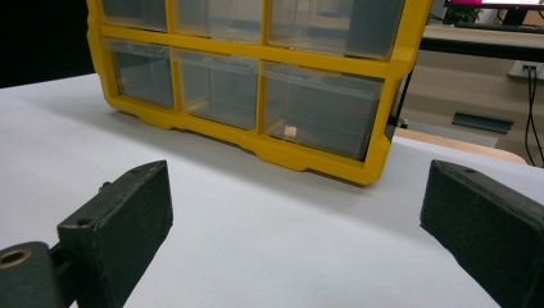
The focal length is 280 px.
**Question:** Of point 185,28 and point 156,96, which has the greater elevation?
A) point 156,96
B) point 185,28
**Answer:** B) point 185,28

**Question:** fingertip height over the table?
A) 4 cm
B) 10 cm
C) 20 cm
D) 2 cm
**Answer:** B) 10 cm

